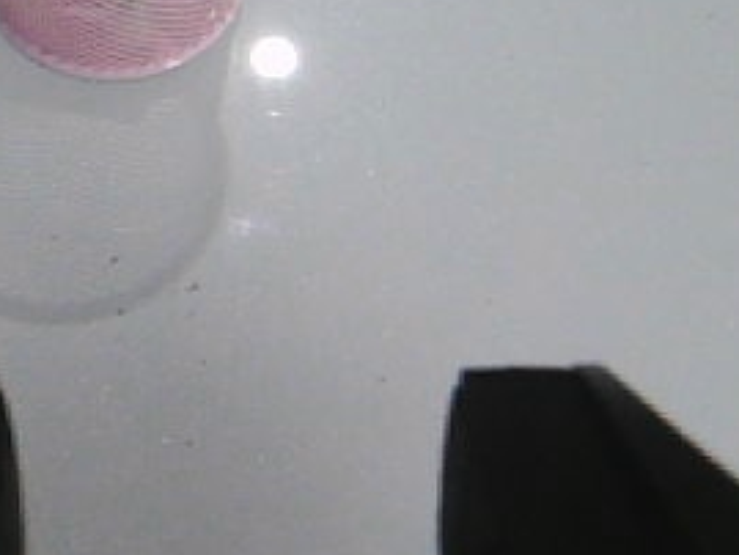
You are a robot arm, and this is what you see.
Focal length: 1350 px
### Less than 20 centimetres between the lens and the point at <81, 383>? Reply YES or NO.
NO

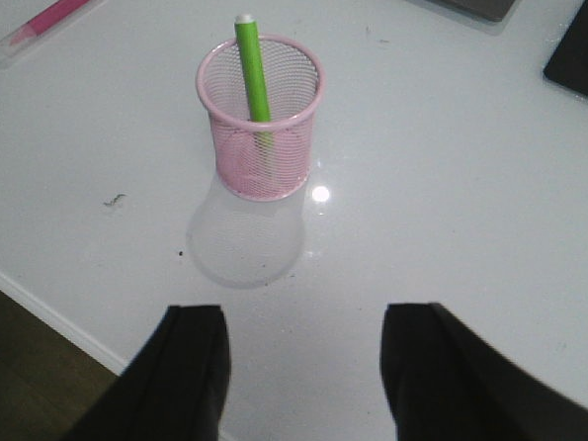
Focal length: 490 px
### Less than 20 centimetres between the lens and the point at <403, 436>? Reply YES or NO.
YES

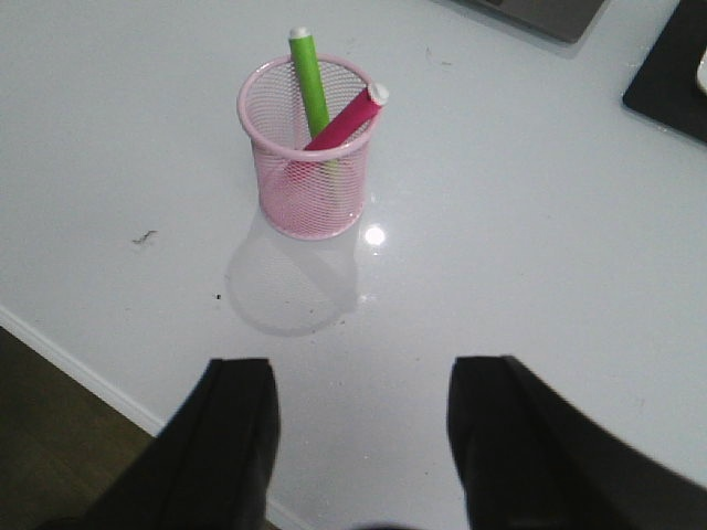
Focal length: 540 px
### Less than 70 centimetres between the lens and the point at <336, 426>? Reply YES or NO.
YES

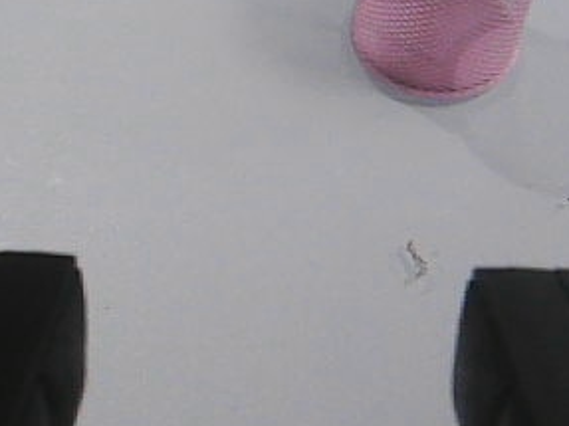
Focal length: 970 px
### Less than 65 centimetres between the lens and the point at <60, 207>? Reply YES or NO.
YES

